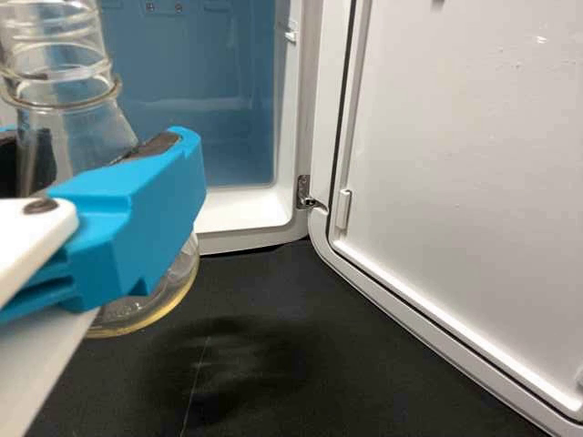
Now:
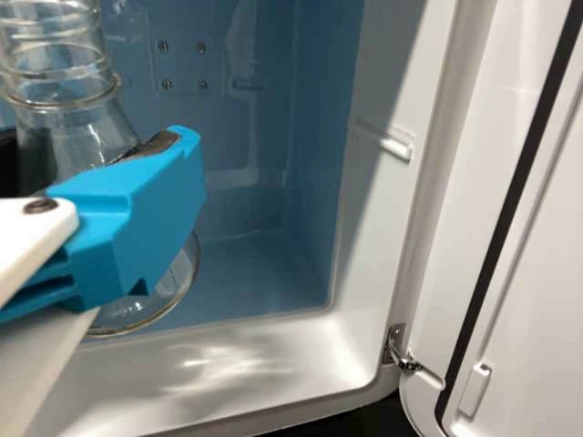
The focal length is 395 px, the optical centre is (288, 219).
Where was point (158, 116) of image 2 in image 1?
[144, 35]
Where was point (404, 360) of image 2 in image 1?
[307, 199]
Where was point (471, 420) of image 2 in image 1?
[345, 234]
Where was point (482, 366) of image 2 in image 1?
[346, 190]
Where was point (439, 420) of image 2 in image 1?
[327, 238]
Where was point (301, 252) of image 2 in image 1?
[262, 149]
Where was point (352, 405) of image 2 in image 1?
[277, 240]
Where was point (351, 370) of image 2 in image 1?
[278, 216]
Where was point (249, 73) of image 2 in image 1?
out of view
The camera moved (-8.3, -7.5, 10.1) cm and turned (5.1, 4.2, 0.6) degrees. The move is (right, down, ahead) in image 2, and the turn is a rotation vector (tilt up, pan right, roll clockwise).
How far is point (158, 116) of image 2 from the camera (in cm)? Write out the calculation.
Match in image 1: (144, 35)
Lens distortion: small
Without the rotation = (144, 35) rotated by (-5.1, -4.2, -0.6) degrees = (115, 73)
Parallax in x = 115 - 158 = -43 px
Pixels from centre = 115 - 288 = -173 px
Depth = (focal length × move right - pixels from centre × move ahead) / parallax = (395 × (-8.3) - (-173) × 10.1) / (-43) = (-3278.5 - (-1747.3)) / (-43) = -1531.2 / (-43) = 35.6 cm
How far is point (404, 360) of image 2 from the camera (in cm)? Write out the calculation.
Match in image 1: (307, 199)
Lens distortion: small
Without the rotation = (307, 199) rotated by (-5.1, -4.2, -0.6) degrees = (278, 234)
Parallax in x = 278 - 404 = -126 px
Pixels from centre = 278 - 288 = -10 px
Depth = (focal length × move right - pixels from centre × move ahead) / parallax = (395 × (-8.3) - (-10) × 10.1) / (-126) = (-3278.5 - (-101)) / (-126) = -3177.5 / (-126) = 25.2 cm
